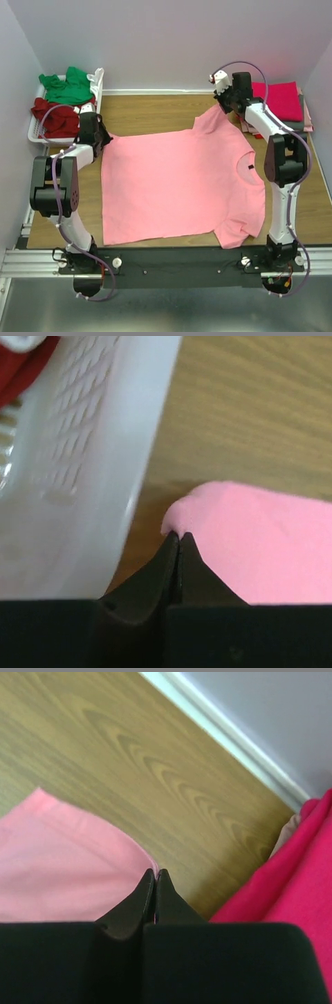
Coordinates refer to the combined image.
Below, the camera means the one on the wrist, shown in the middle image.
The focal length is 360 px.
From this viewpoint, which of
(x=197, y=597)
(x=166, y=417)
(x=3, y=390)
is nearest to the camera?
(x=197, y=597)

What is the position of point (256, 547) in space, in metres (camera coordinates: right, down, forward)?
(0.055, 0.028, 0.212)

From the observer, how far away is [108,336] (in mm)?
109

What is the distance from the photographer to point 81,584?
8.5cm

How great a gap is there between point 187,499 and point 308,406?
105mm

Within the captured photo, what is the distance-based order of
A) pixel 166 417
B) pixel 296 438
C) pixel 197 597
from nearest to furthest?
pixel 197 597 → pixel 166 417 → pixel 296 438

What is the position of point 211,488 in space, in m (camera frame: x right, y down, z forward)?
(0.027, -0.008, 0.207)

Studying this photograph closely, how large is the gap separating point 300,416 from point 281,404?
1.5 cm

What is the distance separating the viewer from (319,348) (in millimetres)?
230

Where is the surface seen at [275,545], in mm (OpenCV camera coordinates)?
(68, 27, 216)

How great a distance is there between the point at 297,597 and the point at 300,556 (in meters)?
0.03

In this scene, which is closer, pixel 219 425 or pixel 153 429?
pixel 153 429

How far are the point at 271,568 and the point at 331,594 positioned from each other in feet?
0.17

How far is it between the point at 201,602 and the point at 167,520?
112 millimetres

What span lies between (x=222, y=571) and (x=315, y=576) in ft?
0.22

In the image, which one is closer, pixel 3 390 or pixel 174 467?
pixel 3 390

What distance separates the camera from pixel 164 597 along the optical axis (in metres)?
0.08

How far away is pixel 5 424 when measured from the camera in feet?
0.57

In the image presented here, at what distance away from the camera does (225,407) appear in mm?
211

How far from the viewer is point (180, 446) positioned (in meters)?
0.20

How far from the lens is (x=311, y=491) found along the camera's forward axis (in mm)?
225

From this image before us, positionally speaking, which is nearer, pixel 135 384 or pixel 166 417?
pixel 135 384

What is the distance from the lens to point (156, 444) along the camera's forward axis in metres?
0.20
